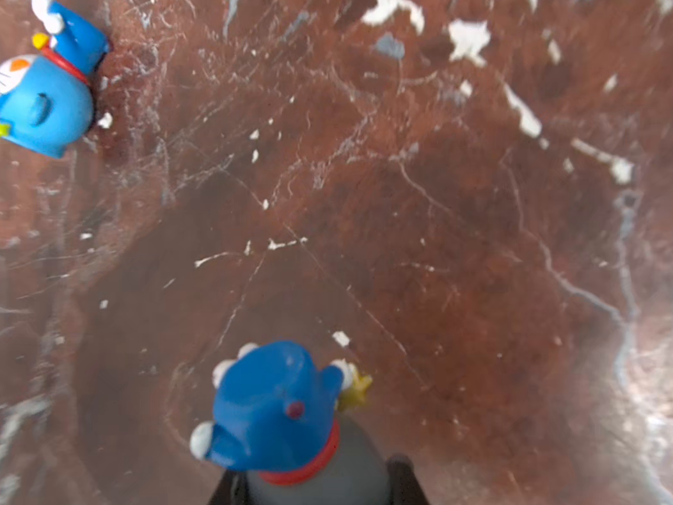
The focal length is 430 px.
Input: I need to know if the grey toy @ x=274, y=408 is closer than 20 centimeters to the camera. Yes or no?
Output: Yes
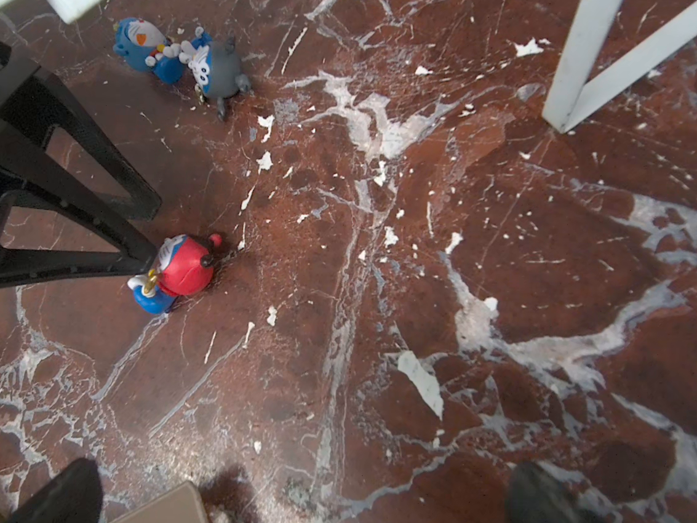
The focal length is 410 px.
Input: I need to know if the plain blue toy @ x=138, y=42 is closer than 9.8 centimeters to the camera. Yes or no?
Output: No
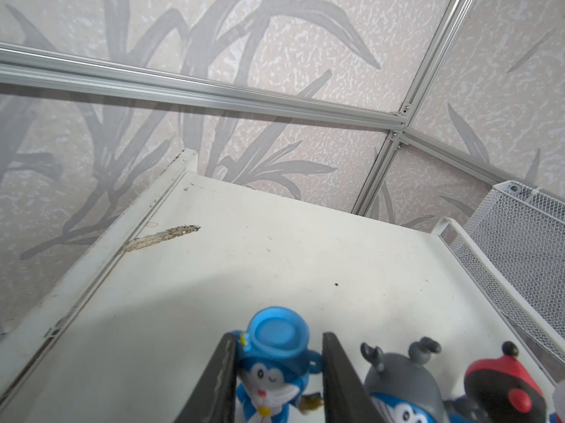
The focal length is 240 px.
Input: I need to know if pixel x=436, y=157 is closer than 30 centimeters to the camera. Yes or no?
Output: No
